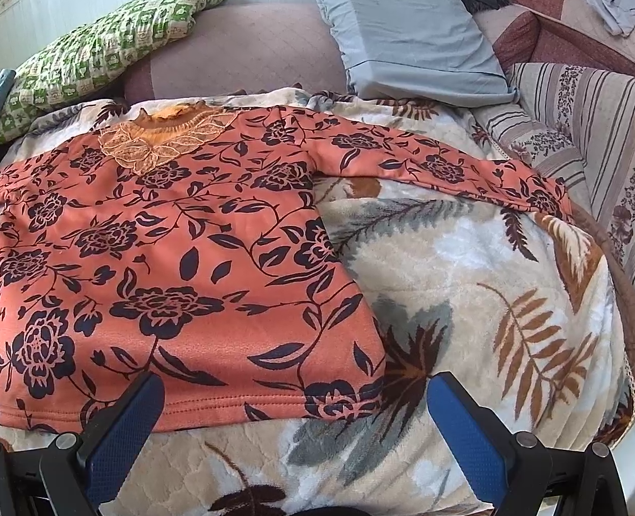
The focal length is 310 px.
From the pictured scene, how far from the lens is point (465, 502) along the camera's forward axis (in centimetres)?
17.4

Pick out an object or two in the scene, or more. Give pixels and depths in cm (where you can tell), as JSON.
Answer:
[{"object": "striped cover", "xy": [620, 147]}, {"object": "blue-grey pillow", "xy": [396, 19], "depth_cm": 48.7}]

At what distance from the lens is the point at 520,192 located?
1.322 feet

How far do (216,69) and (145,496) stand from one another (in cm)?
74.0

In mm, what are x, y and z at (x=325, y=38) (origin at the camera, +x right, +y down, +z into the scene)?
(28, -491, 578)

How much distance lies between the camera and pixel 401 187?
1.324ft

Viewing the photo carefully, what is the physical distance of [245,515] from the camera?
0.525 ft

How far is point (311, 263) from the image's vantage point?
271mm

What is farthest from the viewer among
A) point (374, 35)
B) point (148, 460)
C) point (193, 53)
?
point (193, 53)

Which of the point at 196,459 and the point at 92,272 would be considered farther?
the point at 92,272

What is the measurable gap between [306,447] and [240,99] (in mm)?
600

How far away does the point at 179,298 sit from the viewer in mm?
222

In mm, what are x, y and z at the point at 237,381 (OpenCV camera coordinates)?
(-50, 78, 184)

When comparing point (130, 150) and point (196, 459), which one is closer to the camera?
point (196, 459)

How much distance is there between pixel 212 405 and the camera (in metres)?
0.186

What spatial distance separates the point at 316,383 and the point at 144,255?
7.57 inches

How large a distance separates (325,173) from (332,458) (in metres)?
0.333

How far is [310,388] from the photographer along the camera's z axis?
0.188 metres
